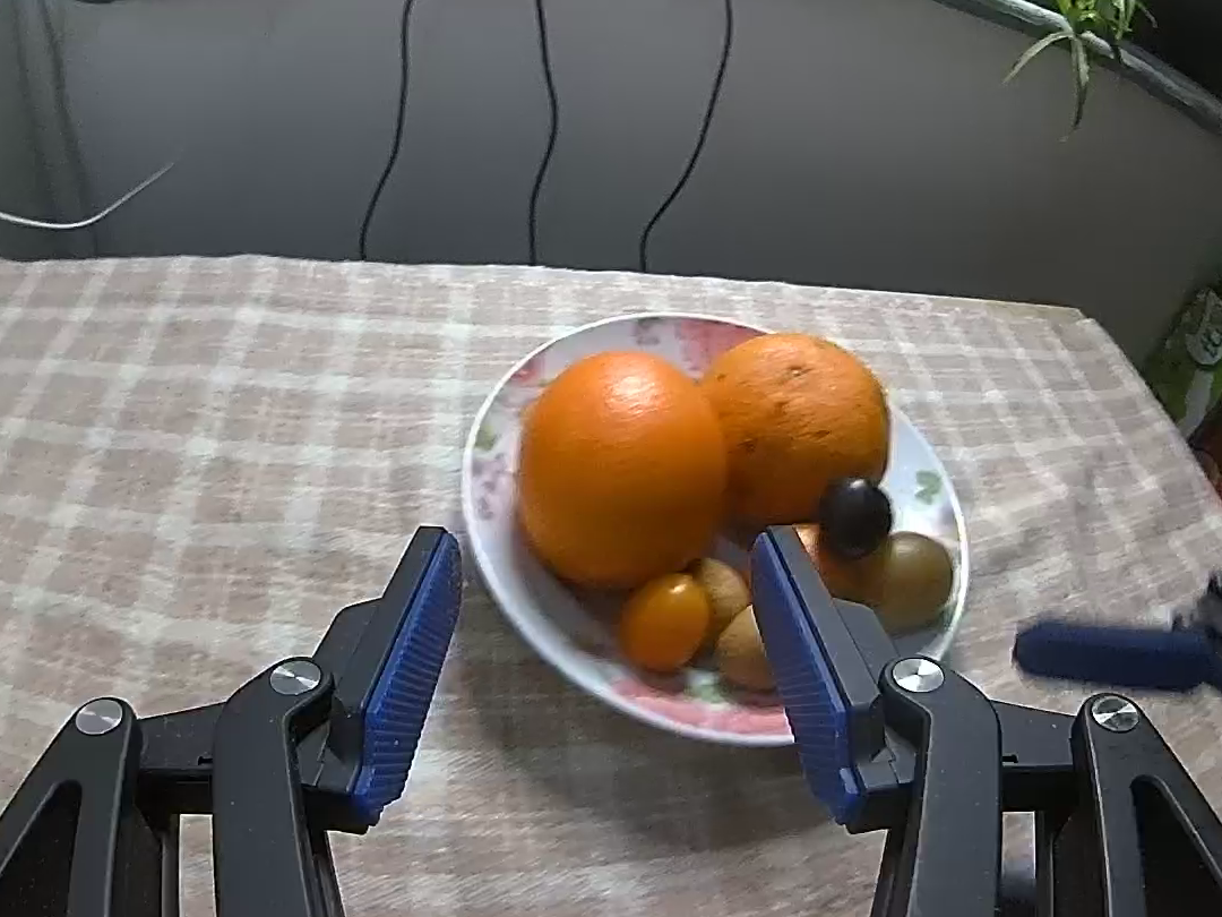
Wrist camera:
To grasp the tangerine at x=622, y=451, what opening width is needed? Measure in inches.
2 inches
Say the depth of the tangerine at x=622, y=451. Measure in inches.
7 inches
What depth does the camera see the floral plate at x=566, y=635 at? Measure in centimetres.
18 centimetres
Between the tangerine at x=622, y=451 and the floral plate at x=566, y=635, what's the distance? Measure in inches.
2 inches
